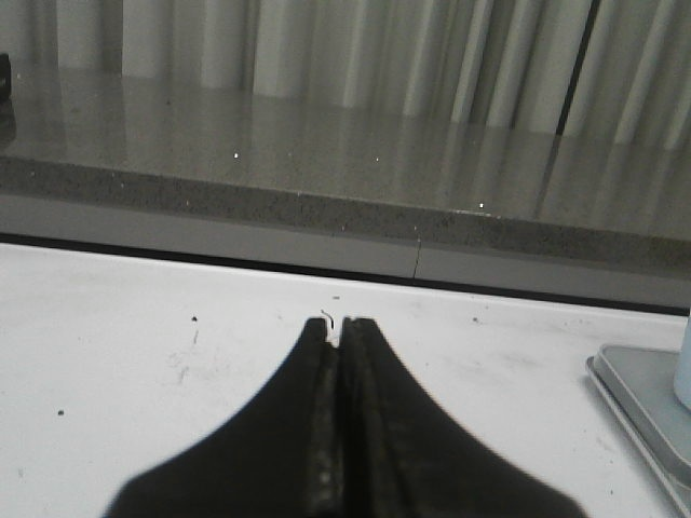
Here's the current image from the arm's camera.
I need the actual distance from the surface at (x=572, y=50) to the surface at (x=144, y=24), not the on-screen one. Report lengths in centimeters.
88.3
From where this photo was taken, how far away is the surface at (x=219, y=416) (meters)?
0.375
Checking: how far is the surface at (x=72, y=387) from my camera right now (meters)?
0.381
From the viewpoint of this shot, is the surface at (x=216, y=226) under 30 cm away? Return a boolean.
false
